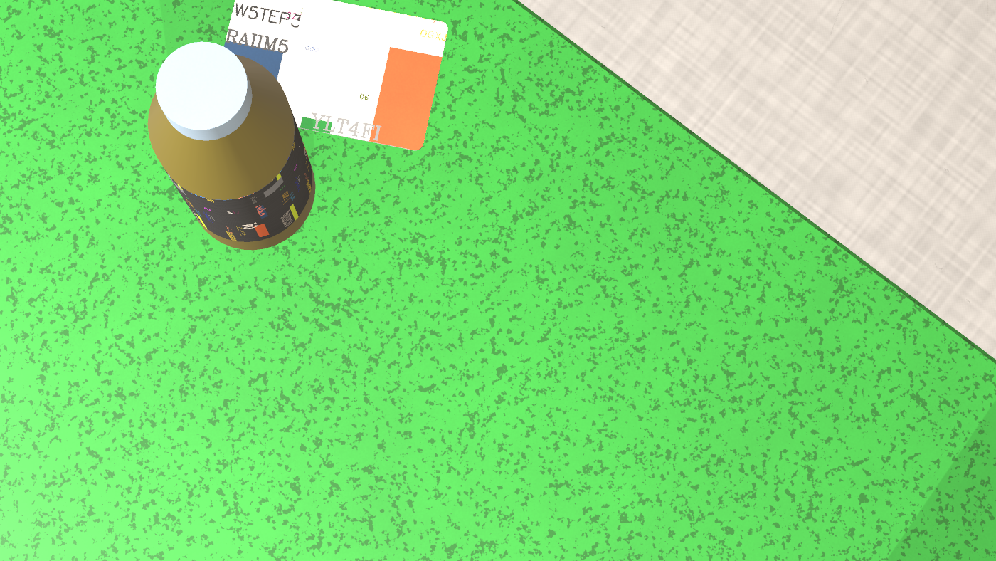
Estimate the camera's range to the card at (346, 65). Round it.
32 inches.

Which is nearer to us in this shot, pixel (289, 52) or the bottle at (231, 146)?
The bottle at (231, 146).

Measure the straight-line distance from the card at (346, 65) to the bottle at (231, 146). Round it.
5 inches.

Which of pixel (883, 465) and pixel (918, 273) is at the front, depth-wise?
Pixel (883, 465).

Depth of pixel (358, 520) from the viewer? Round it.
31 inches.

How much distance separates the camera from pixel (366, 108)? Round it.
32 inches.

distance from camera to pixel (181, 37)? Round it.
32 inches.

